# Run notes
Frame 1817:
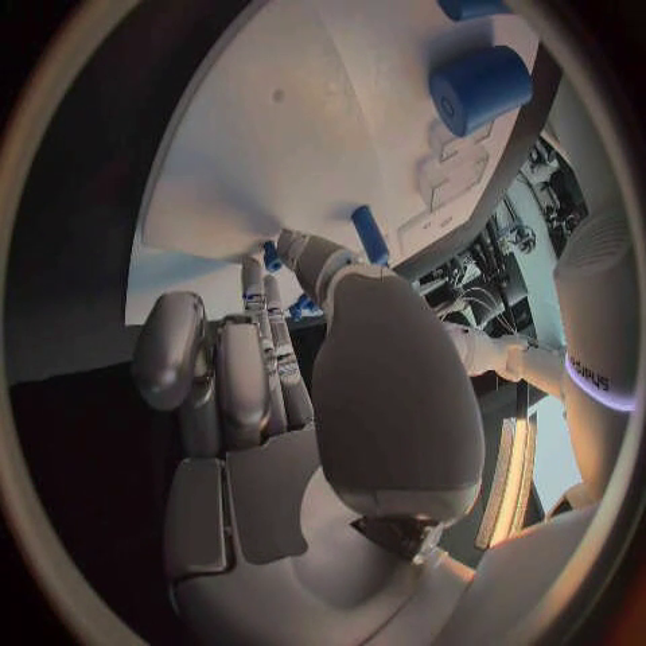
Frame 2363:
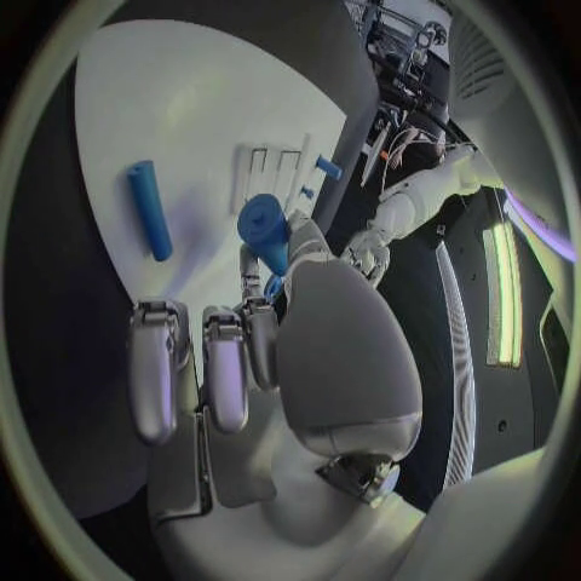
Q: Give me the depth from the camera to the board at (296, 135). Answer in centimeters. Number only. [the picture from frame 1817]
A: 6.4
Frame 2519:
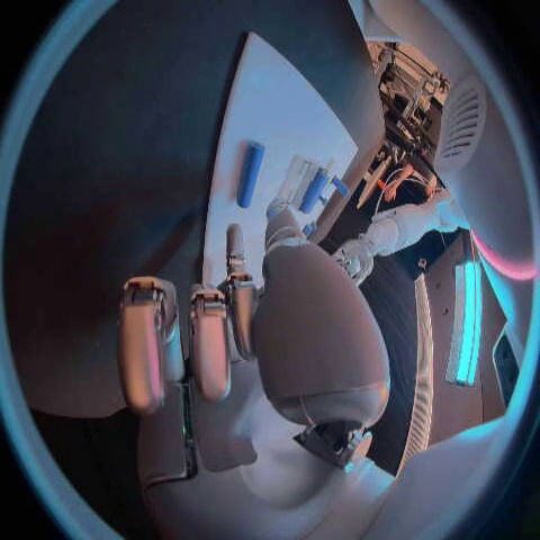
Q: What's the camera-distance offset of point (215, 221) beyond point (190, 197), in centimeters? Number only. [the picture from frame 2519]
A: 3.6
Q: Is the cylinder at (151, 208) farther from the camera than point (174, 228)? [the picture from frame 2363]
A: Nope
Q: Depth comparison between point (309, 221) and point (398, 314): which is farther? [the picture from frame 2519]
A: point (398, 314)
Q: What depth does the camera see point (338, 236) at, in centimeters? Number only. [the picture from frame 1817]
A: 15.3
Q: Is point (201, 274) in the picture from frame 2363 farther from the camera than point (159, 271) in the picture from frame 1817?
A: Yep
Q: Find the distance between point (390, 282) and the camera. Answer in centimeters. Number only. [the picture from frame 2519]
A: 157.7
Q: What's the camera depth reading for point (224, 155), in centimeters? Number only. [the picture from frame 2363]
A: 10.6
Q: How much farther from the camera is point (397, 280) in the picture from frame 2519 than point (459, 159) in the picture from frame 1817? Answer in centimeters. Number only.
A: 155.5
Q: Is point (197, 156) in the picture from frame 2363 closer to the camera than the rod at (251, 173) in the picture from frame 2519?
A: Yep
